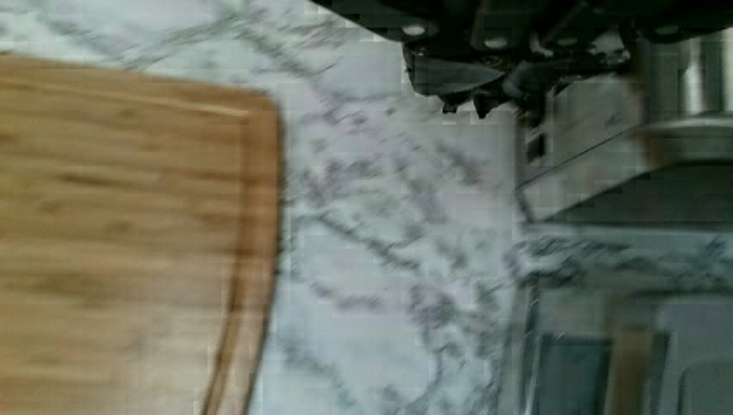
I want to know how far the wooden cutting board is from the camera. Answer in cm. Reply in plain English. Close to 37.2 cm.
